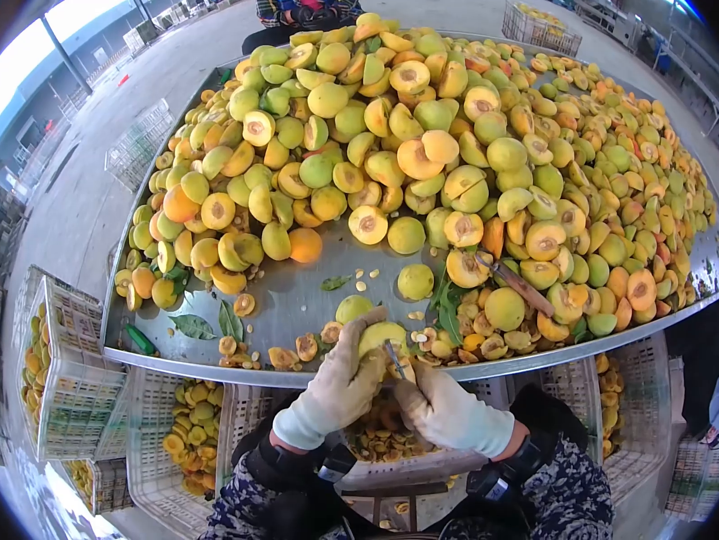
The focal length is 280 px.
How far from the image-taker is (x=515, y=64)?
1.916 ft

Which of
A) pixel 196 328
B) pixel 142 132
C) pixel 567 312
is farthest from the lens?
pixel 142 132

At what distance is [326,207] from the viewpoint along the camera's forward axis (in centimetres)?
43.4

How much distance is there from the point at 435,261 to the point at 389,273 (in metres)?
0.079

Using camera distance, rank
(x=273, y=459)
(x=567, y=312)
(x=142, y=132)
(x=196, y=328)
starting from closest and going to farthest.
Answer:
(x=273, y=459) < (x=567, y=312) < (x=196, y=328) < (x=142, y=132)

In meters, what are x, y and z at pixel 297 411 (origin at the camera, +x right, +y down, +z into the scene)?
(-0.060, 0.137, 0.238)

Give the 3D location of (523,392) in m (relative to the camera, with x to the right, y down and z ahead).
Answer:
(0.379, 0.282, 0.512)

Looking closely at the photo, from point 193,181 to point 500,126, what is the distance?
1.641 feet

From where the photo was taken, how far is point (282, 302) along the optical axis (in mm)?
431

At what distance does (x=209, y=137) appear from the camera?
0.409 metres

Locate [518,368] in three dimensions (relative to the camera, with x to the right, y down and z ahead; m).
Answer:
(0.213, 0.132, 0.309)

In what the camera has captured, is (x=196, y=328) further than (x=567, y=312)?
Yes

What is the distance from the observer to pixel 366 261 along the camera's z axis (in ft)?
1.440

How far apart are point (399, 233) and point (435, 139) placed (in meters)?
0.152

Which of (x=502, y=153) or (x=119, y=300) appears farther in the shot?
(x=119, y=300)

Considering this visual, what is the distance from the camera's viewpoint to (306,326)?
411 mm

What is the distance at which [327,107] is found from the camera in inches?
15.06

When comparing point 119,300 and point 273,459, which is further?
point 119,300

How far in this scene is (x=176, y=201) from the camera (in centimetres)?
38.6

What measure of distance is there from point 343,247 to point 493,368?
11.62 inches

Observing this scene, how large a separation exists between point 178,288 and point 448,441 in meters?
0.517

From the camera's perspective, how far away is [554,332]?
315mm

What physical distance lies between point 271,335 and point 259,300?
6.4cm
